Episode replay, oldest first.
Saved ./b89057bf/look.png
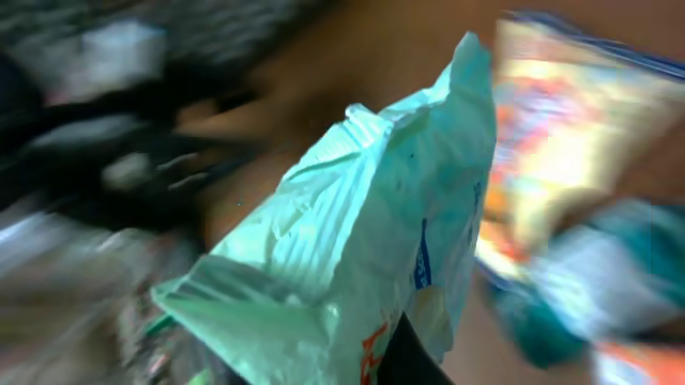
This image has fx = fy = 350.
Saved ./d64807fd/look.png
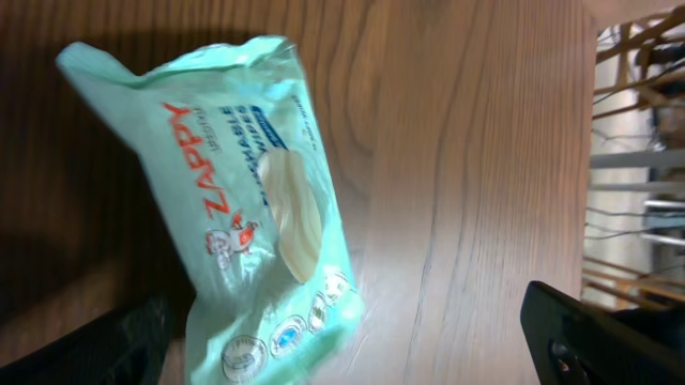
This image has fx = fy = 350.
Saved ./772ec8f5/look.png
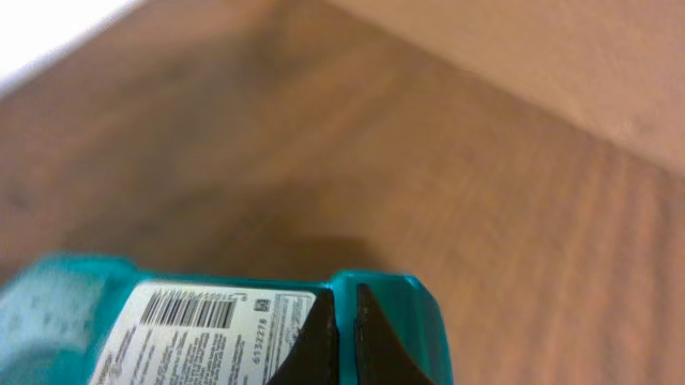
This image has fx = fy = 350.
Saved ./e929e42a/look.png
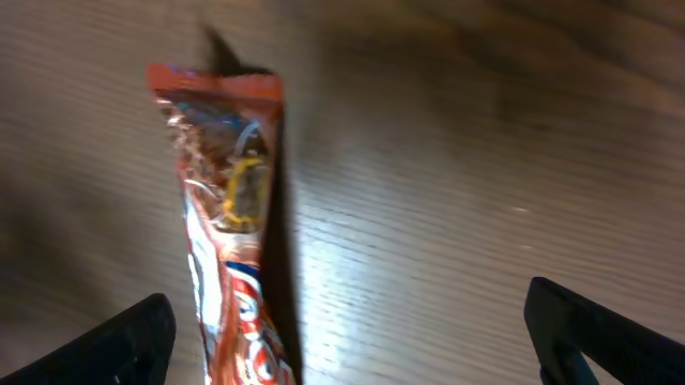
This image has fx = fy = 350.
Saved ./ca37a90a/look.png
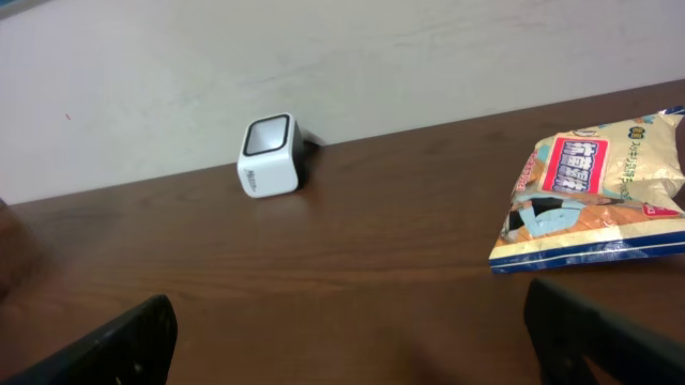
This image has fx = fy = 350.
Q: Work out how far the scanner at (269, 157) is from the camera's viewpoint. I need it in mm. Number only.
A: 490
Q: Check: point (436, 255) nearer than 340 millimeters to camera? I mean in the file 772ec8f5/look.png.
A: yes
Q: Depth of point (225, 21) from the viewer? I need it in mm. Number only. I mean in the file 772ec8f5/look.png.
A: 193
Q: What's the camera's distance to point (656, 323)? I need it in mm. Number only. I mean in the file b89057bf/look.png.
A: 227
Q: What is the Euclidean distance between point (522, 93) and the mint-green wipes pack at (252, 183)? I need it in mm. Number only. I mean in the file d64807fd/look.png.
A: 242
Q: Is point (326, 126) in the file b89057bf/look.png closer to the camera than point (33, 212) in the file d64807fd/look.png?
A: no
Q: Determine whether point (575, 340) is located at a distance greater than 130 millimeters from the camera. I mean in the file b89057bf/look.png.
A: yes
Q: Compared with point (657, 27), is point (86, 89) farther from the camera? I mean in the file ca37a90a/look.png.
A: yes
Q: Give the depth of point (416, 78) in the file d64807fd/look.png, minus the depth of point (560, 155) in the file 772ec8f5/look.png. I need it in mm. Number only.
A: 26
